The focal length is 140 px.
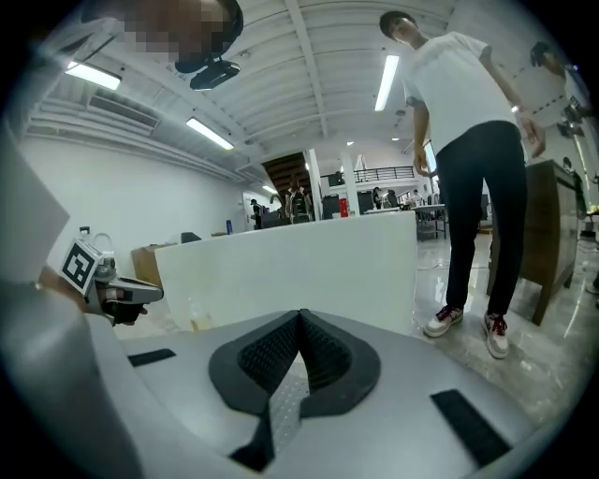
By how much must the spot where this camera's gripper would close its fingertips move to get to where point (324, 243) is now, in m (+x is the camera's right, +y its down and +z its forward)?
(0.076, -0.041, 0.304)

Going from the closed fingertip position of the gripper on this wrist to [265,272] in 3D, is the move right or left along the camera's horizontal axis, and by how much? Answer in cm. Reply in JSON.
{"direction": "left", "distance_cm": 11.5}

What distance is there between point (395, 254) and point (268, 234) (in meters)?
0.393

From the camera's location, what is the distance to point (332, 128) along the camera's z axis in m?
2.846

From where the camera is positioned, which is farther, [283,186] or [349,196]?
[283,186]

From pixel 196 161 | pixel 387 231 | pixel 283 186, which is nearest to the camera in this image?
pixel 387 231

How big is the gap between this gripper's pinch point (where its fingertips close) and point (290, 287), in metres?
0.372

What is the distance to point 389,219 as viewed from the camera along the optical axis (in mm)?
357

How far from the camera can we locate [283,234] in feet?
1.427

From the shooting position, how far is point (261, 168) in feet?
13.398

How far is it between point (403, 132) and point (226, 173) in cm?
495.3

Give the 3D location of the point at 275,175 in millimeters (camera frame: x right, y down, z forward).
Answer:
(-811, -2079, 4308)

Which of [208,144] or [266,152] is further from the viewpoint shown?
[266,152]

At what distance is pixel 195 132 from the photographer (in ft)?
6.759

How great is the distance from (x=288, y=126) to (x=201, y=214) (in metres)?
2.991

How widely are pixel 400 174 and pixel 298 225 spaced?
764.9 cm

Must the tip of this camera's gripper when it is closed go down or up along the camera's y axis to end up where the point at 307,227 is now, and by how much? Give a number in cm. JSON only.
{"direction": "up", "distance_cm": 8.8}

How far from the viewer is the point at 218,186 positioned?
3712mm

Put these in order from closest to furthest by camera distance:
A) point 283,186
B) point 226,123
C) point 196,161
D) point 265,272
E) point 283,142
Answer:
point 265,272, point 226,123, point 196,161, point 283,142, point 283,186

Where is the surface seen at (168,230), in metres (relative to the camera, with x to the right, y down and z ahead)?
(-2.768, -0.193, 2.343)

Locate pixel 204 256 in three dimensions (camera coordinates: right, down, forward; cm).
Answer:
(-40.8, 7.2, 53.3)

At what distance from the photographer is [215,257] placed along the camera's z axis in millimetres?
517

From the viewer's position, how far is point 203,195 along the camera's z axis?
322.1 cm

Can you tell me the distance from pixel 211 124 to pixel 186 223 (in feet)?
7.167

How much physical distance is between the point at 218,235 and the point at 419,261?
111.10 inches

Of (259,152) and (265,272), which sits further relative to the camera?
(259,152)

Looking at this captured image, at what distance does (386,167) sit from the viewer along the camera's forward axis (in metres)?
5.555
